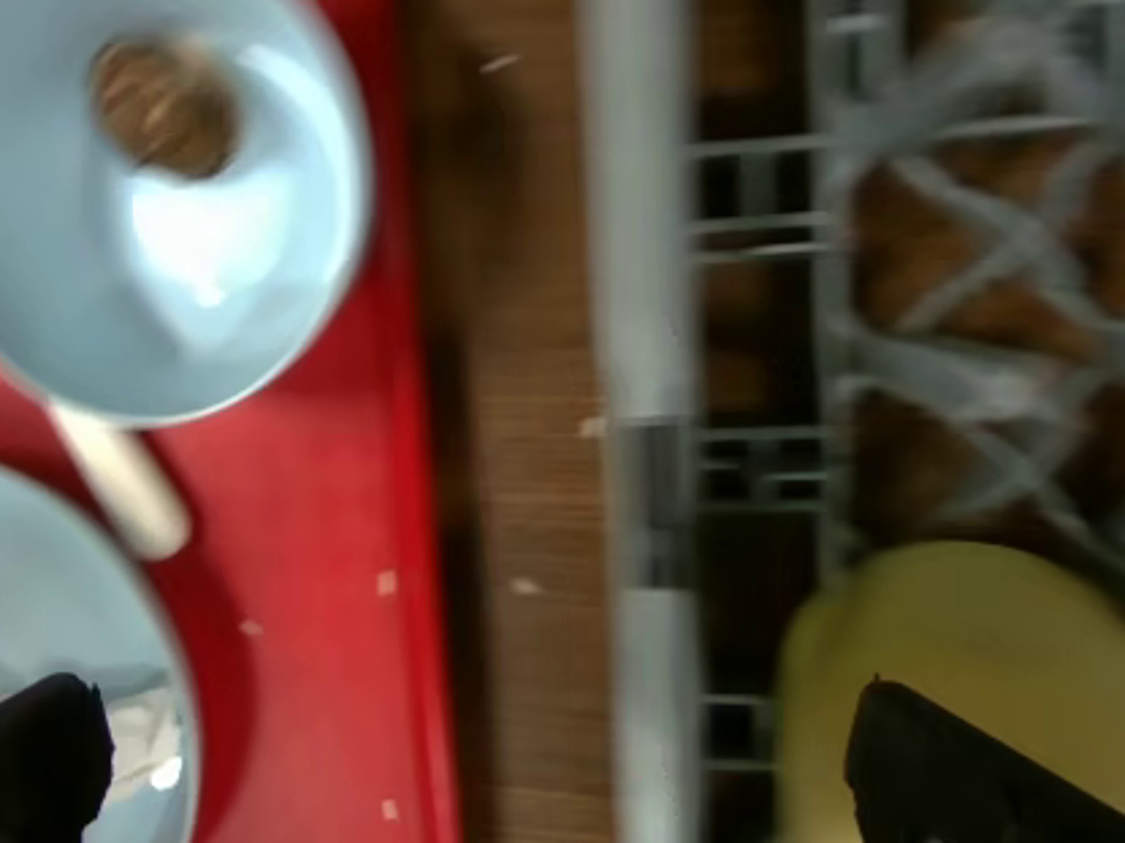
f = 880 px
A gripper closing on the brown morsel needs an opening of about 3.5 cm.
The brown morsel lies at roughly 22.5 cm from the camera.
